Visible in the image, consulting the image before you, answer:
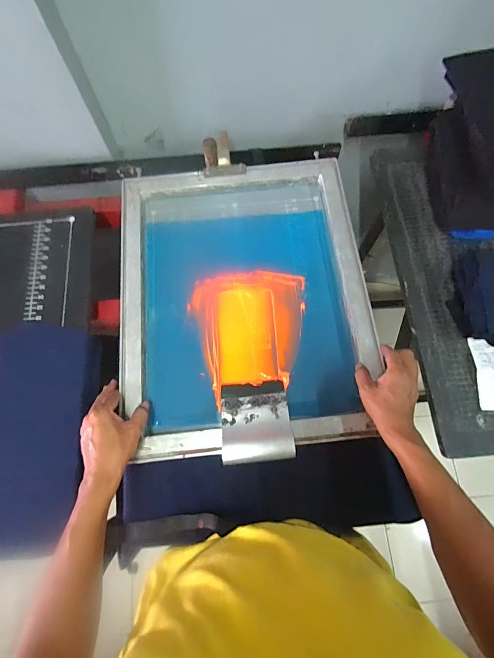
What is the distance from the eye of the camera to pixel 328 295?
601mm

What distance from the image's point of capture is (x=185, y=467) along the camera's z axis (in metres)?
0.507

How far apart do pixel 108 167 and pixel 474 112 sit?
0.647m

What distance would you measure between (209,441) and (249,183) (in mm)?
476

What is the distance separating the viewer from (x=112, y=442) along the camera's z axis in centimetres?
45.4

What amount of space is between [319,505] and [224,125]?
0.763m

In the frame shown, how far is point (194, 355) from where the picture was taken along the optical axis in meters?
0.579

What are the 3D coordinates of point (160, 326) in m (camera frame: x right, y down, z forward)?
(-0.152, -0.004, 0.597)

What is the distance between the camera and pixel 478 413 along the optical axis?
0.536m

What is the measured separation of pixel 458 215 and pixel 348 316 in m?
0.271

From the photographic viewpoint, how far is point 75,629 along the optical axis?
36.7 cm

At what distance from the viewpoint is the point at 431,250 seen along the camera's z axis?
0.621 m

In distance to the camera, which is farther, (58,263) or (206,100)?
(206,100)

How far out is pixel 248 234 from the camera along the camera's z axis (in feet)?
2.172

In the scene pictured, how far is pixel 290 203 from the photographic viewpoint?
0.664m

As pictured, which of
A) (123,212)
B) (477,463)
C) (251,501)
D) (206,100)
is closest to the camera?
(251,501)

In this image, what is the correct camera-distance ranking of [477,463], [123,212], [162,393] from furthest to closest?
[477,463] → [123,212] → [162,393]

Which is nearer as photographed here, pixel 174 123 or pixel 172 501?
pixel 172 501

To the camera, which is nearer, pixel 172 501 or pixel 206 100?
pixel 172 501

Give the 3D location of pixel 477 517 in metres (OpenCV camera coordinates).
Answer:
(0.258, 0.211, 0.383)

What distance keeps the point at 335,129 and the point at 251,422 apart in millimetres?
634

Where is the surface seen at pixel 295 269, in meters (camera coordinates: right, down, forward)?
(0.090, -0.109, 0.627)

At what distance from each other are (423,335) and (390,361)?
0.124 m
